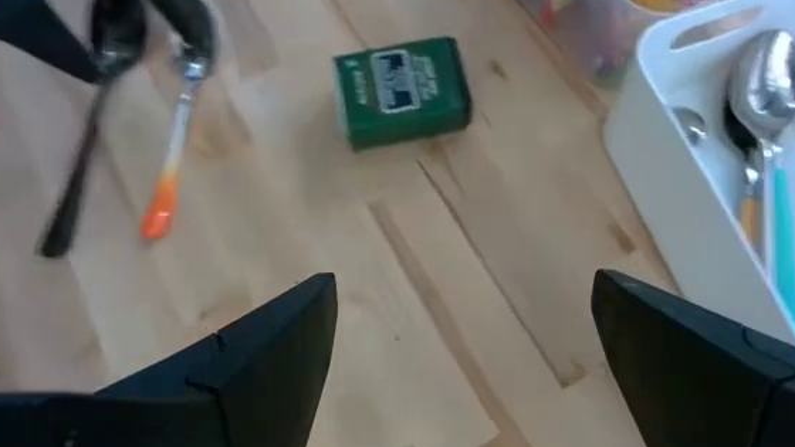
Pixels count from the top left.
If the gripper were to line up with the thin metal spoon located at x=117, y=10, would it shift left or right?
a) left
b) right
a)
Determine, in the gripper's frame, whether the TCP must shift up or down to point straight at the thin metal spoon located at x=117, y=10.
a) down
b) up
b)
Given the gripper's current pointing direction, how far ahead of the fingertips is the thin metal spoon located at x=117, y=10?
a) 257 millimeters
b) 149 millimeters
a)
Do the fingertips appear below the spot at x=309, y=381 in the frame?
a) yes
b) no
b)
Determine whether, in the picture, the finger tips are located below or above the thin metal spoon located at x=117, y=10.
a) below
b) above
a)
